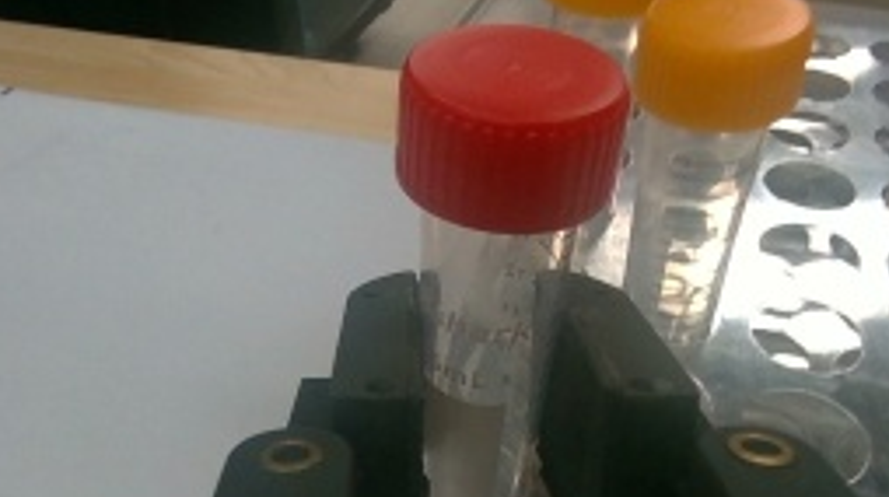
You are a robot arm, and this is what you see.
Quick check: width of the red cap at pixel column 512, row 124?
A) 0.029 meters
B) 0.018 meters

B) 0.018 meters

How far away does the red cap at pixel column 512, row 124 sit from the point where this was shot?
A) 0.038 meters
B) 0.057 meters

B) 0.057 meters

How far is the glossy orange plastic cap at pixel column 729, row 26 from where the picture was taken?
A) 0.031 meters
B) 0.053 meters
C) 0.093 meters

C) 0.093 meters

